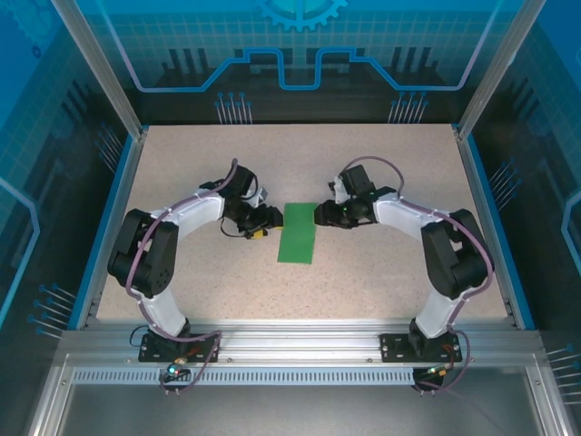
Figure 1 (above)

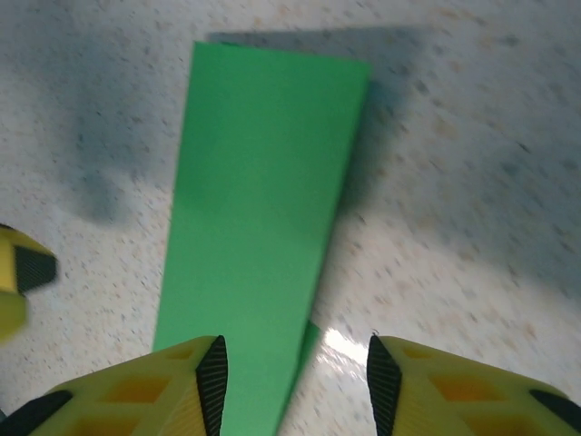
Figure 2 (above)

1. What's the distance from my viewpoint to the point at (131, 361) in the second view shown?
75 millimetres
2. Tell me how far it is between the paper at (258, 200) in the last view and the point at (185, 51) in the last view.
93 millimetres
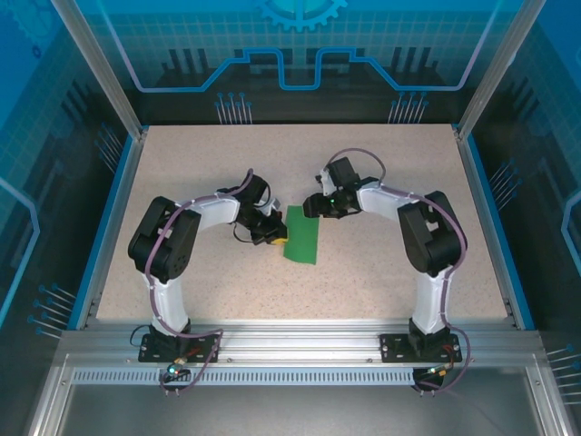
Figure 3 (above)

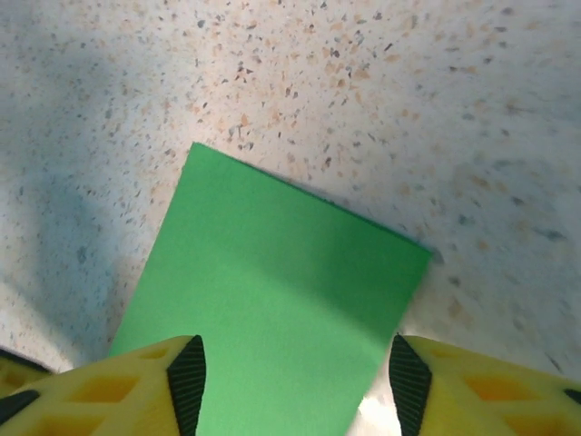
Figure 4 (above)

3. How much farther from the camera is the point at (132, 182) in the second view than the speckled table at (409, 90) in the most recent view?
111 millimetres
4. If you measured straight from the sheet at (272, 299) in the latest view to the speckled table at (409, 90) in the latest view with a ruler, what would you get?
82 millimetres
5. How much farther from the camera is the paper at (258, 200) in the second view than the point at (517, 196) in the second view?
41 millimetres
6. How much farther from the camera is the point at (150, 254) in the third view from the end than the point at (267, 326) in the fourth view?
82 millimetres
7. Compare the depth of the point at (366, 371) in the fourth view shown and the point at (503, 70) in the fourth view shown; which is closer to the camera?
the point at (503, 70) in the fourth view shown
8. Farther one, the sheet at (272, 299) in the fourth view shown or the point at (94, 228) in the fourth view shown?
the point at (94, 228) in the fourth view shown
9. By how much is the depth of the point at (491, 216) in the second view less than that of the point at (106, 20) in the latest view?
46 millimetres
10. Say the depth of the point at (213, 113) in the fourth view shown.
137 millimetres
